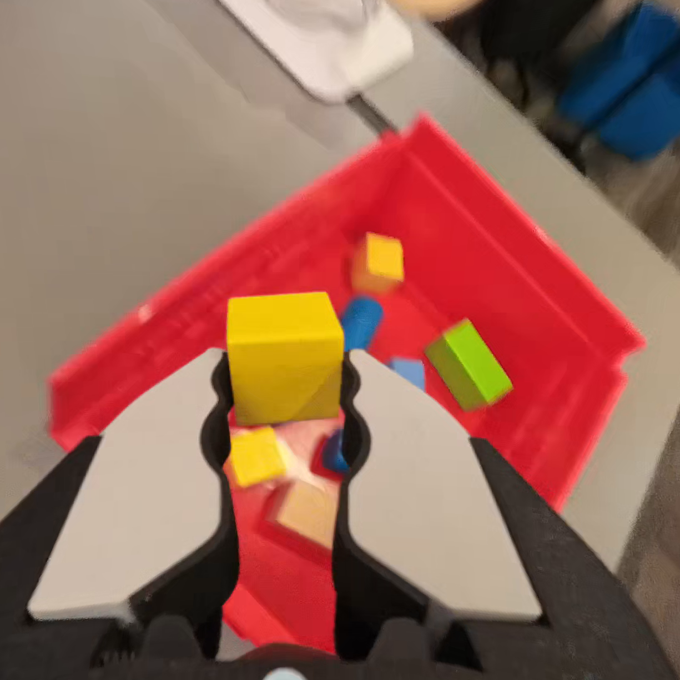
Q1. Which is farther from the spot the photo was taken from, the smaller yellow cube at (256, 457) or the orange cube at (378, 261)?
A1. orange cube

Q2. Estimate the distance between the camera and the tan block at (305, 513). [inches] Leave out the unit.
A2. 10.0

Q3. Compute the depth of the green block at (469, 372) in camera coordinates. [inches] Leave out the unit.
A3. 13.6

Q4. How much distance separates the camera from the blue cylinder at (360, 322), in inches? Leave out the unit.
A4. 12.8

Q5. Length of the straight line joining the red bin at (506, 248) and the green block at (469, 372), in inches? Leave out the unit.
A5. 3.5

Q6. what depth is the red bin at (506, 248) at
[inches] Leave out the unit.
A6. 13.3

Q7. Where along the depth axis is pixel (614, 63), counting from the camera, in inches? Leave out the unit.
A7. 68.6

